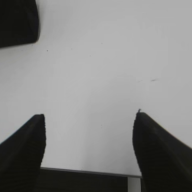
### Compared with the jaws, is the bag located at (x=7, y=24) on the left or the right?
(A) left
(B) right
A

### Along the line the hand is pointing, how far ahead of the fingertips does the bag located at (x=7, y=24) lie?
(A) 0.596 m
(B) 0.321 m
B

